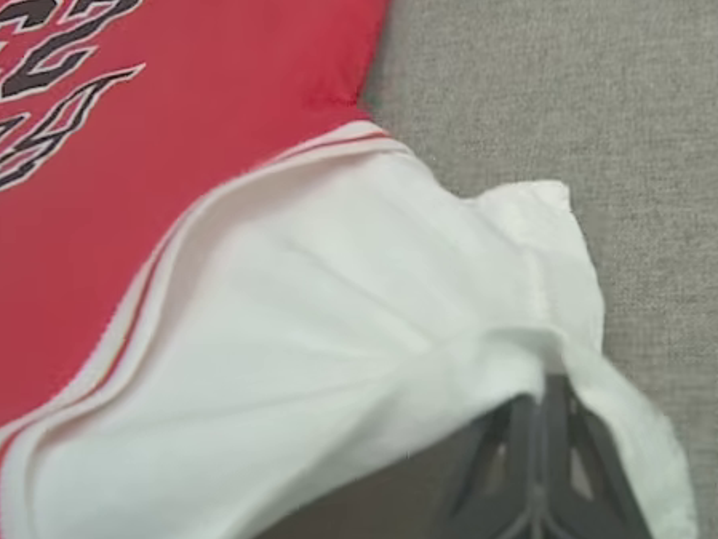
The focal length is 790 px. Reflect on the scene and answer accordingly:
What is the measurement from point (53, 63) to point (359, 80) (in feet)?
0.429

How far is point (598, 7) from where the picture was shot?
23.5 cm

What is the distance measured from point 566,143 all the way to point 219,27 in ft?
0.451

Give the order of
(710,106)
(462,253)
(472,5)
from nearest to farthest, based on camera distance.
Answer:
1. (462,253)
2. (710,106)
3. (472,5)

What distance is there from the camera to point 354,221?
0.163 m

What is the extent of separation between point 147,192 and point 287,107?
0.149ft

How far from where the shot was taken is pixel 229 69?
0.263 m

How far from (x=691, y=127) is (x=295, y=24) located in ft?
0.441

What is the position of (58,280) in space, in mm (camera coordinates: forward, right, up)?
(222, -77, -4)

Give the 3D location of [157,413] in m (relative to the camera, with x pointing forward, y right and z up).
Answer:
(0.143, -0.034, -0.025)

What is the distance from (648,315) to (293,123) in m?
0.114

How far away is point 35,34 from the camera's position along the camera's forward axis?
33.9 centimetres

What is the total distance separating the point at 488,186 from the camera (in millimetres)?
208

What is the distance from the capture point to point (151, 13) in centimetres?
31.4

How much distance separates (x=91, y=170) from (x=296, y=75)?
68mm

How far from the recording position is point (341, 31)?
25.4cm

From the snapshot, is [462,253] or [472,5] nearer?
[462,253]

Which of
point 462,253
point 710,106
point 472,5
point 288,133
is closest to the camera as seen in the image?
point 462,253

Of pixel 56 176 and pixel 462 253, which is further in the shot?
pixel 56 176

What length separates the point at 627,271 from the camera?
17.7cm

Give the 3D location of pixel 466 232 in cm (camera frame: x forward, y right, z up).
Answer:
(15.6, 2.2, 0.7)

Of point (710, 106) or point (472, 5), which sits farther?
point (472, 5)

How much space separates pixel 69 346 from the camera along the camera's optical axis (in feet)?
0.644
